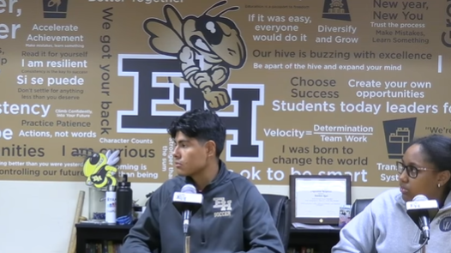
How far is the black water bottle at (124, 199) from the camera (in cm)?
366.6
